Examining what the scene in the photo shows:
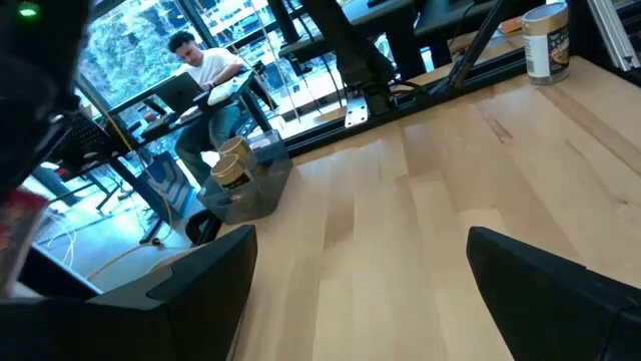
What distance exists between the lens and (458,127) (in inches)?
21.83

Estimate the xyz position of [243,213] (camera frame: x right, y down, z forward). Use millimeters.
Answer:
(-149, 54, 605)

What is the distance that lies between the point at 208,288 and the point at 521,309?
0.248 ft

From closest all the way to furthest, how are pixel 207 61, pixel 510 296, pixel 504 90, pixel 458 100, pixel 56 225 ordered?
pixel 510 296
pixel 504 90
pixel 458 100
pixel 207 61
pixel 56 225

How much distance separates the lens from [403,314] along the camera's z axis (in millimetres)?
343

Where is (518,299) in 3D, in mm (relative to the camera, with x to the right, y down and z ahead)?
(49, 29, 80)

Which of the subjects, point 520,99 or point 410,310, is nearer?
point 410,310

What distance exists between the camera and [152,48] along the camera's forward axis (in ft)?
10.991

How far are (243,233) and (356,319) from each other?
1.002 feet

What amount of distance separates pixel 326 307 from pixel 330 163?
0.323 meters

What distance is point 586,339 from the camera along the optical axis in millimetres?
62

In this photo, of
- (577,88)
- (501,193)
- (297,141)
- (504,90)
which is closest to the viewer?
(501,193)

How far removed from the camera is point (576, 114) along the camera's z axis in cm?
45.6

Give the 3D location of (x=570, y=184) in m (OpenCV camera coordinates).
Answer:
(0.287, 0.000, 0.373)

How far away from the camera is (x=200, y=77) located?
2.430 meters

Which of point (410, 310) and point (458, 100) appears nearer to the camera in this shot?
point (410, 310)

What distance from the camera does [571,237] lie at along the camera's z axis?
326 millimetres

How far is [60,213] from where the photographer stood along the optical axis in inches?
150.33

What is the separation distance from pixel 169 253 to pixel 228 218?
2111mm

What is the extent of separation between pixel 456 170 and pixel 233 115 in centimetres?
226.7

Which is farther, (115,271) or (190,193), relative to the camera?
(190,193)

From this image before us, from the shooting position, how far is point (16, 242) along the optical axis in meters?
0.228

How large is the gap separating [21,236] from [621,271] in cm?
48.4
